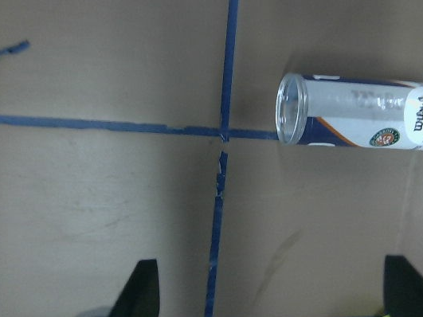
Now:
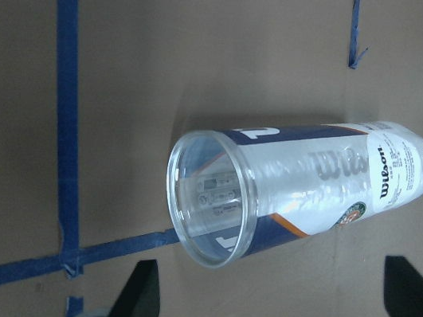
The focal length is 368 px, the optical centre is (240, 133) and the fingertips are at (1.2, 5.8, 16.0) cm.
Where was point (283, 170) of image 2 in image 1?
[329, 97]
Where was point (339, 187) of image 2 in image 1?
[372, 114]
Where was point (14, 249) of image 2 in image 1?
[200, 120]
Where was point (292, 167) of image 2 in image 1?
[336, 96]
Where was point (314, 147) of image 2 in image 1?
[358, 88]
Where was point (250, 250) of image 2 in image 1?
[305, 136]
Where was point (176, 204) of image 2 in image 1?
[280, 113]
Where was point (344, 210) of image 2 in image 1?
[377, 130]
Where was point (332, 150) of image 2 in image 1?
[373, 92]
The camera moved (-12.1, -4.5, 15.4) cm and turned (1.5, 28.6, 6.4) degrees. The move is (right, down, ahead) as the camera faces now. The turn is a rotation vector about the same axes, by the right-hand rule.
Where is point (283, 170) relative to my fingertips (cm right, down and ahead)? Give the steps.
Same point in image 1: (329, 97)
Lens distortion: small
With the camera's turn undone = (329, 97) rotated by (-1.5, -28.6, -6.4) degrees = (138, 107)
Shift in x = 138 − 283 = -145 px
Pixels from centre = 138 − 240 = -102 px
Depth = (focal length × move right − pixels from centre × move ahead) / shift = (368 × (-12.1) − (-102) × 15.4) / (-145) = (-4452.8 − (-1570.8)) / (-145) = -2882 / (-145) = 19.9 cm
Right of the camera = (x − centre x) × depth / focal length = (283 − 240) × 19.9 / 368 = 2.3 cm
Down from the camera = (y − centre y) × depth / focal length = (170 − 133) × 19.9 / 368 = 2.0 cm
Offset = (right, down, depth) − fingertips = (2.3, 2.0, 19.9) − (1.2, 5.8, 16.0) = (1.1, -3.8, 3.9) cm
If I closed now, would that point be between the fingertips? no
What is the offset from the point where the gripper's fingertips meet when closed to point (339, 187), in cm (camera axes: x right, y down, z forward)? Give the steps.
Same point in image 1: (372, 114)
Lens distortion: small
With the camera's turn undone = (372, 114) rotated by (-1.5, -28.6, -6.4) degrees = (181, 121)
Shift in x = 181 − 339 = -158 px
Pixels from centre = 181 − 240 = -59 px
Depth = (focal length × move right − pixels from centre × move ahead) / shift = (368 × (-12.1) − (-59) × 15.4) / (-158) = (-4452.8 − (-908.6)) / (-158) = -3544.2 / (-158) = 22.4 cm
Right of the camera = (x − centre x) × depth / focal length = (339 − 240) × 22.4 / 368 = 6.0 cm
Down from the camera = (y − centre y) × depth / focal length = (187 − 133) × 22.4 / 368 = 3.3 cm
Offset = (right, down, depth) − fingertips = (6.0, 3.3, 22.4) − (1.2, 5.8, 16.0) = (4.8, -2.5, 6.4) cm
If I closed now, would that point be between the fingertips? no
